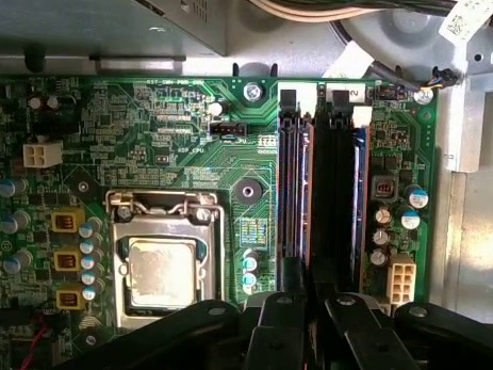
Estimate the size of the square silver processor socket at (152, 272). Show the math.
True span ≈ 3.0 cm
Opposite edges: (129, 272), (196, 272)
Apparent span = 196 − 129 = 67 px
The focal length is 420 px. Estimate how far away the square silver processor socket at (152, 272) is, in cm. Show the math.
Distance = focal length × true span / apparent span = 420 × 3.0 / 67 = 18.8 cm
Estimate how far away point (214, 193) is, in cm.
18.6
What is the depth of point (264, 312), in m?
0.108
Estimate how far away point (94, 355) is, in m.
0.087
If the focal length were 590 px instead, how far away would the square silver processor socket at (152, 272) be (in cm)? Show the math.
Distance = focal length × true span / apparent span = 590 × 3.0 / 67 = 26.4 cm
